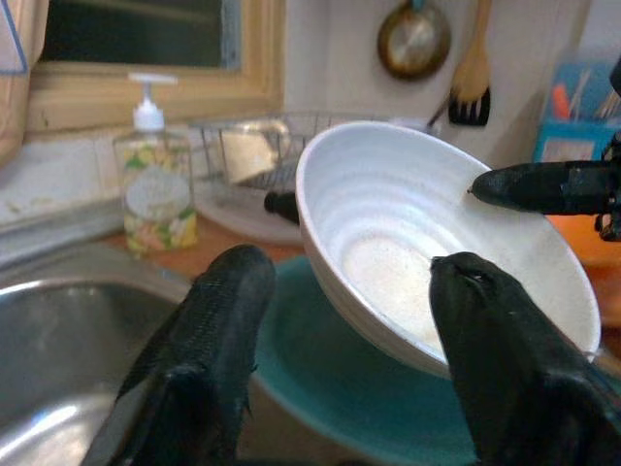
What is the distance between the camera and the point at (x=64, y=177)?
44.9 centimetres
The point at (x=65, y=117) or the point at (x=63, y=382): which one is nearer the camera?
The point at (x=63, y=382)
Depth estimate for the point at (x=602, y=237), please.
22.6 centimetres
